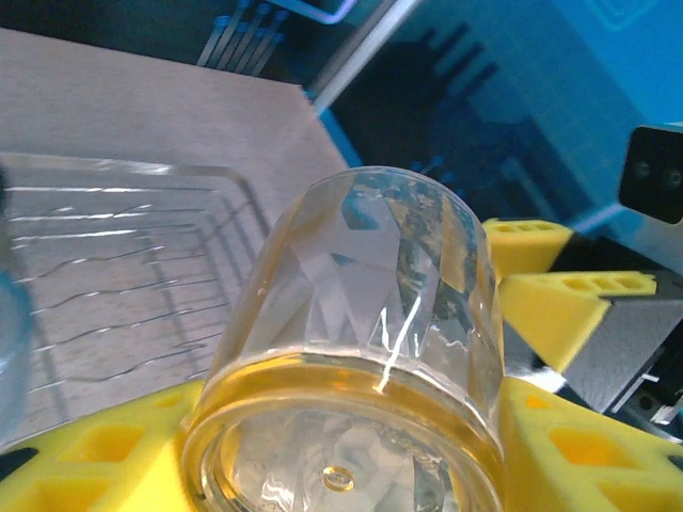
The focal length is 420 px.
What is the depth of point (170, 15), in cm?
56.1
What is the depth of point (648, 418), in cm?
18.0
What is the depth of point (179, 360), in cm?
40.7
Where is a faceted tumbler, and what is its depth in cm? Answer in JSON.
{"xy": [349, 395], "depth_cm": 6.1}
